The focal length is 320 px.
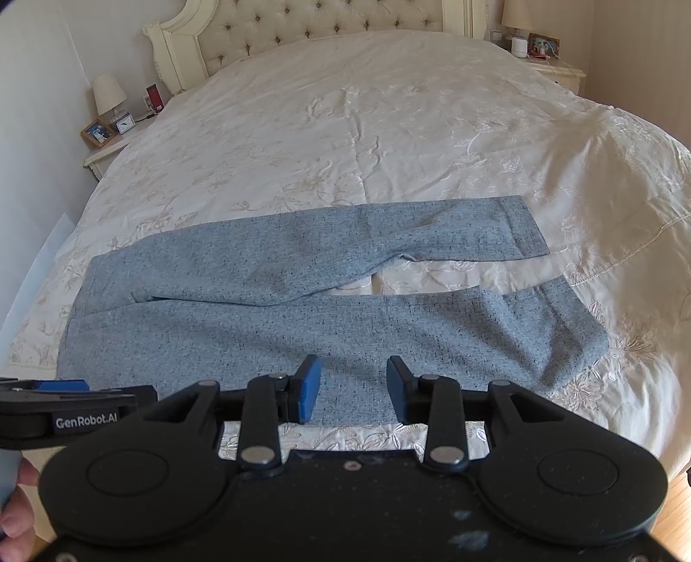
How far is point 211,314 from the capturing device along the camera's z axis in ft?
1.40

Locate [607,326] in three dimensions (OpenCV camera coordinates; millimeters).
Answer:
(358, 54, 347)

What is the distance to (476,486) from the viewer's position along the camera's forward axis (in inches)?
1.89

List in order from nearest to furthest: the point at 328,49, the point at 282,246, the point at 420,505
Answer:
1. the point at 420,505
2. the point at 282,246
3. the point at 328,49

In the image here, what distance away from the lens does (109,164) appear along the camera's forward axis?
1.39 m

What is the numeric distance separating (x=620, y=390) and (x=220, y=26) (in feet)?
6.94

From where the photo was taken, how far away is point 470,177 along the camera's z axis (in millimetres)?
573

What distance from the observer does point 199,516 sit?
0.04 meters

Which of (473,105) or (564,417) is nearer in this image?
(564,417)

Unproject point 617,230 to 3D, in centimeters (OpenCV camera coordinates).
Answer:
(46.2, -10.1, 41.4)

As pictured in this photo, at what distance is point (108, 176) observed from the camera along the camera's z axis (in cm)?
84.5

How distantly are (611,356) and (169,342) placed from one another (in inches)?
24.42

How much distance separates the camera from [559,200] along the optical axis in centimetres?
49.5

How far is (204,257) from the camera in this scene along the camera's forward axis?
514 millimetres

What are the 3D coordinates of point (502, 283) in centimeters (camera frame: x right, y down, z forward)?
(21.0, -0.6, 42.2)

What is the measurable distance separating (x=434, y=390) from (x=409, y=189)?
524mm

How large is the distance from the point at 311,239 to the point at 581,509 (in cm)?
49.8

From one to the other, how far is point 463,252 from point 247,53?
1.74 meters

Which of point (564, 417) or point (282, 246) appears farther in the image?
point (282, 246)

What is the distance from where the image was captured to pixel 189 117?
40.70 inches

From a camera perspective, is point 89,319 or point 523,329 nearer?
point 523,329

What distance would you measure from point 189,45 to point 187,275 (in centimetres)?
168.0

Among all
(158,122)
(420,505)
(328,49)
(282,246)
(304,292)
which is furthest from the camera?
(328,49)
